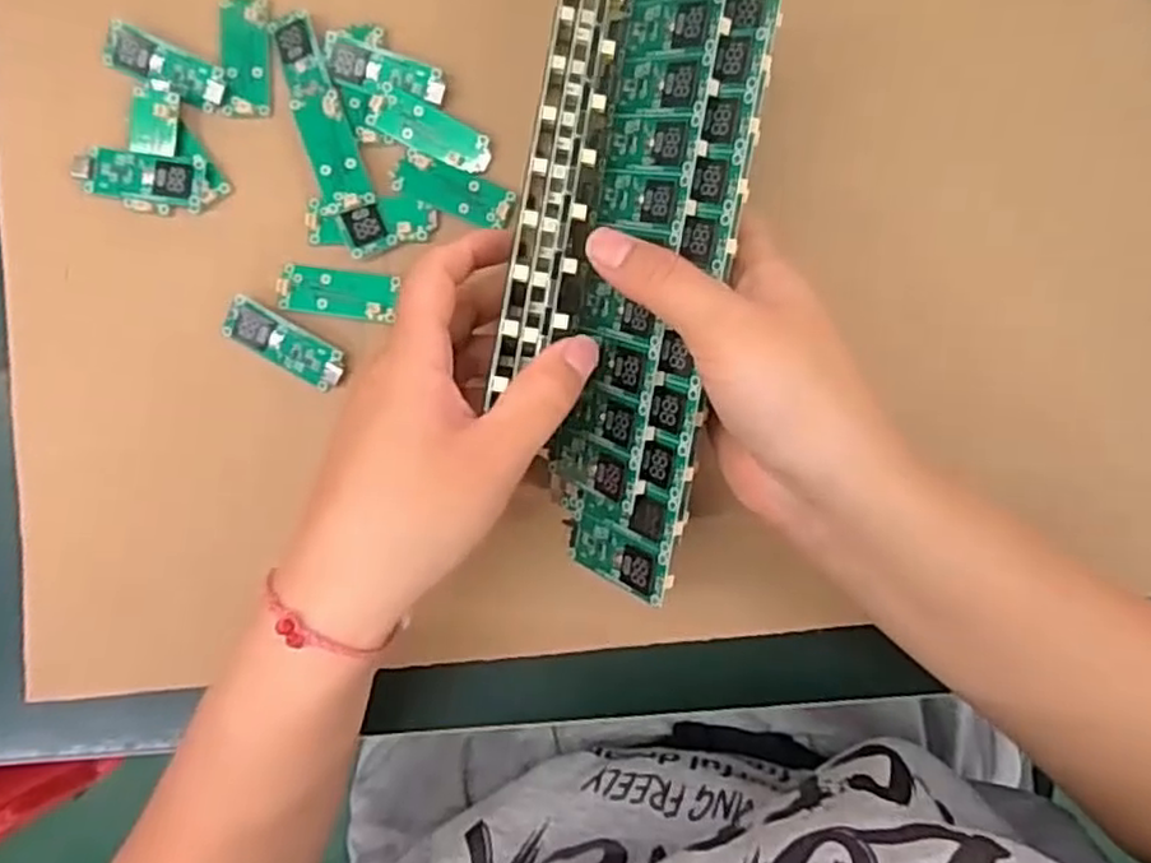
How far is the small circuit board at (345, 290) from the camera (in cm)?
33.8
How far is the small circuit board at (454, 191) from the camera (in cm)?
33.7
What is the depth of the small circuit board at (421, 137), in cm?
33.8
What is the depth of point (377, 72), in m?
0.336
